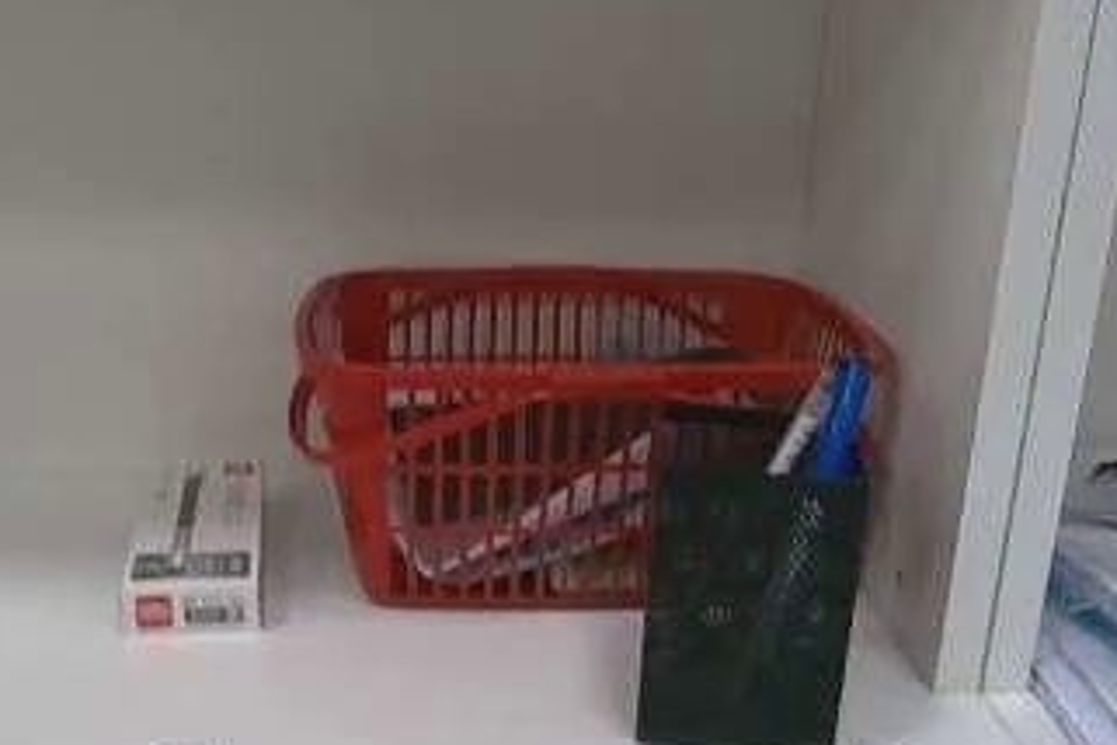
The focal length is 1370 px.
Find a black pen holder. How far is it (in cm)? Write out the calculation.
Position in the image: (753, 604)
Edges: (648, 574), (857, 589)
Span in pixels = √((857 - 648)² + (589 - 574)²) = 210 px
Actual span ≈ 7.0 cm
Distance = focal length × actual span / span in pixels = 1370 × 7.0 / 210 = 45.7 cm
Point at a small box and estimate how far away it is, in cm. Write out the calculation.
Position in the image: (196, 544)
Edges: (130, 548), (262, 548)
Span in pixels = 262 - 130 = 132 px
Actual span ≈ 5.8 cm
Distance = focal length × actual span / span in pixels = 1370 × 5.8 / 132 = 60.2 cm
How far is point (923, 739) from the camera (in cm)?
50.1
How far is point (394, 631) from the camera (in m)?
0.58
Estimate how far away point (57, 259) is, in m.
0.69
